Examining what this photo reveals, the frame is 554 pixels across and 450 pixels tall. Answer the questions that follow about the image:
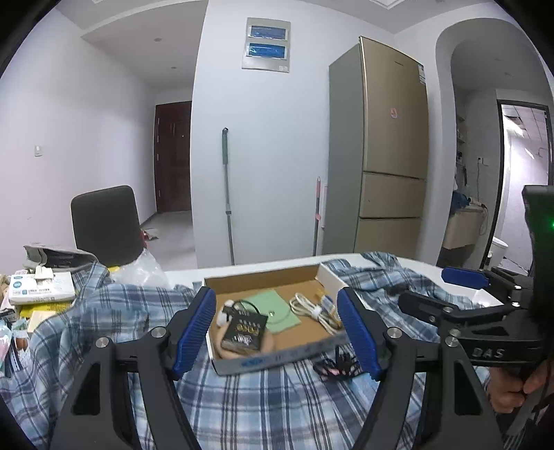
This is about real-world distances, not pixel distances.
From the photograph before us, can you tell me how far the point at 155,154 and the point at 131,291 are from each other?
13.083ft

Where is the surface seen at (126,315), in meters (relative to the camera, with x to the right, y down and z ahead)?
(-0.221, 0.120, 0.239)

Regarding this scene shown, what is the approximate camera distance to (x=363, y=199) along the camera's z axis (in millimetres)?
1031

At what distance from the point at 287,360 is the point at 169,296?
21.3 cm

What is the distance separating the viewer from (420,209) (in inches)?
44.84

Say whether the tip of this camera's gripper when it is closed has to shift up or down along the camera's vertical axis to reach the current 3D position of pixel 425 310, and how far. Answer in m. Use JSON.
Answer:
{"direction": "down", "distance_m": 0.018}

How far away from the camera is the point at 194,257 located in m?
2.20

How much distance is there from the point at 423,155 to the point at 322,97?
793 millimetres

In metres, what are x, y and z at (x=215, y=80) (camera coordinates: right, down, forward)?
(-0.398, -1.001, 1.081)

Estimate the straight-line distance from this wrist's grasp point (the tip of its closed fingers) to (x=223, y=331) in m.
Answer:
0.17

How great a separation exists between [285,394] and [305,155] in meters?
1.40

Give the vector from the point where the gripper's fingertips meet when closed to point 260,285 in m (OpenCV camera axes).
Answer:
(-0.030, 0.063, 0.267)

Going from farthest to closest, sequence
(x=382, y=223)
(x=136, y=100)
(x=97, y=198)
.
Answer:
(x=136, y=100)
(x=382, y=223)
(x=97, y=198)

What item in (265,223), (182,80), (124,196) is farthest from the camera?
(182,80)

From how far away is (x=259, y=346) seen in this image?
22.8 centimetres

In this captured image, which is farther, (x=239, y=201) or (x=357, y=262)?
(x=239, y=201)

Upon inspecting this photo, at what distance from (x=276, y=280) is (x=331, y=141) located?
1227 millimetres

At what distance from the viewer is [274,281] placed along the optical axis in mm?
405

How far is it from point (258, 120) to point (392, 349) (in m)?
1.42

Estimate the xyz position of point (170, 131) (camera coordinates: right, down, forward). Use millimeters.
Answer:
(-1945, -1881, 3240)

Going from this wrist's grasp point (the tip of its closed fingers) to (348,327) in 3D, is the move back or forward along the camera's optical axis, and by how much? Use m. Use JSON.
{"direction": "back", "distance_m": 0.033}

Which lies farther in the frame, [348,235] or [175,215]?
[175,215]

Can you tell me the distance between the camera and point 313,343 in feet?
0.78

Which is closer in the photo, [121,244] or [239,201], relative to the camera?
[121,244]

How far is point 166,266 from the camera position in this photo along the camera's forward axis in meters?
1.96

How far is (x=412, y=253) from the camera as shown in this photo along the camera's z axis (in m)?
1.24

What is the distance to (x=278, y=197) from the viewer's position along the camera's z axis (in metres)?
1.43
